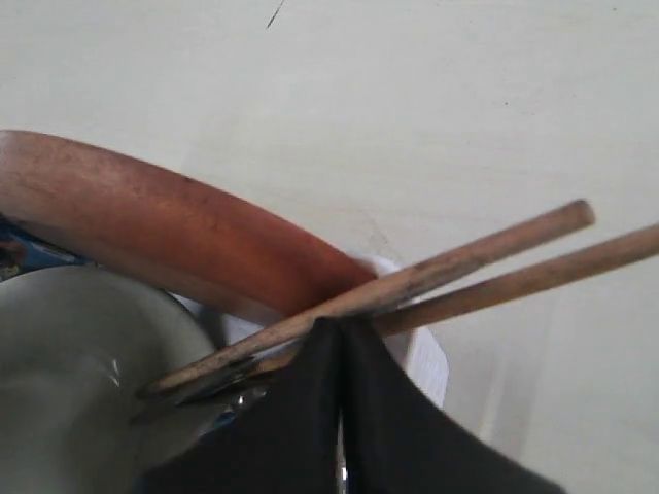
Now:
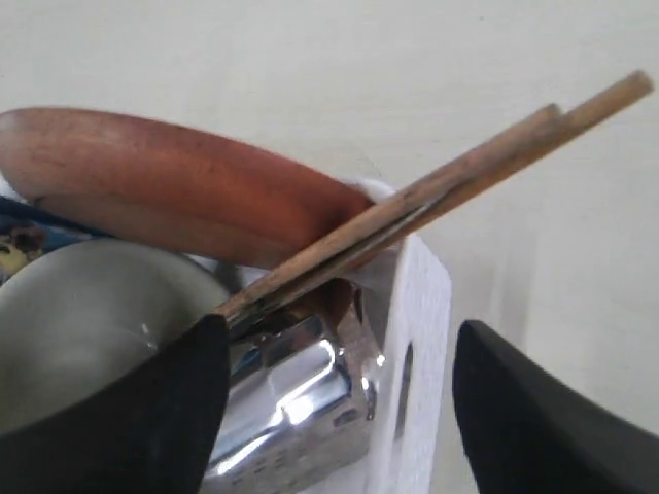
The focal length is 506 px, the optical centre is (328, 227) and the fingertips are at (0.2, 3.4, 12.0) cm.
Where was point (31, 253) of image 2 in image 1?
[6, 269]
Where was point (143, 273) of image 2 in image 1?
[123, 308]
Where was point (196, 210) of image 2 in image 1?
[190, 266]
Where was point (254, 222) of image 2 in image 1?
[250, 287]
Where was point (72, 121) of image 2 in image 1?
[69, 153]
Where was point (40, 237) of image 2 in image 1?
[19, 253]
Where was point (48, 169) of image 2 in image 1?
[36, 197]
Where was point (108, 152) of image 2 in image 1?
[104, 192]
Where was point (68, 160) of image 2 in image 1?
[59, 192]
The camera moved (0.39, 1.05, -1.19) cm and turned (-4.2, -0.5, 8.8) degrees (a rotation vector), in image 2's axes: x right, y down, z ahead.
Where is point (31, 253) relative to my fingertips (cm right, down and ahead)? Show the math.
In image 1: (6, 269)
Lens distortion: small
Corrected for the turn = (6, 269) rotated by (4.2, 0.5, -8.8) degrees = (22, 280)
Parallax in y = 280 - 253 = 27 px
Pixels from centre = 280 - 227 = 53 px
Depth = (focal length · move down - pixels from centre · move ahead) / parallax = (506 · 1.05 - 53 · (-1.19)) / 27 = (531.3 - (-63.07)) / 27 = 594.37 / 27 = 22.0 cm
Right of the camera = (x - centre x) · depth / focal length = (31 - 328) · 22.0 / 506 = -12.9 cm
Down from the camera = (y - centre y) · depth / focal length = (253 - 227) · 22.0 / 506 = 1.1 cm
From the fingertips = (right, down, depth) - fingertips = (-12.9, 1.1, 22.0) - (0.2, 3.4, 12.0) = (-13.1, -2.3, 10.0) cm
Between the fingers? no
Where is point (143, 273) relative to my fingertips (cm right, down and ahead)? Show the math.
In image 1: (123, 308)
Lens distortion: small
Corrected for the turn = (123, 308) rotated by (4.2, 0.5, -8.8) degrees = (142, 300)
Parallax in y = 300 - 273 = 27 px
Pixels from centre = 300 - 227 = 73 px
Depth = (focal length · move down - pixels from centre · move ahead) / parallax = (506 · 1.05 - 73 · (-1.19)) / 27 = (531.3 - (-86.87)) / 27 = 618.17 / 27 = 22.9 cm
Right of the camera = (x - centre x) · depth / focal length = (143 - 328) · 22.9 / 506 = -8.4 cm
Down from the camera = (y - centre y) · depth / focal length = (273 - 227) · 22.9 / 506 = 2.1 cm
From the fingertips = (right, down, depth) - fingertips = (-8.4, 2.1, 22.9) - (0.2, 3.4, 12.0) = (-8.6, -1.3, 10.9) cm
Between the fingers? no
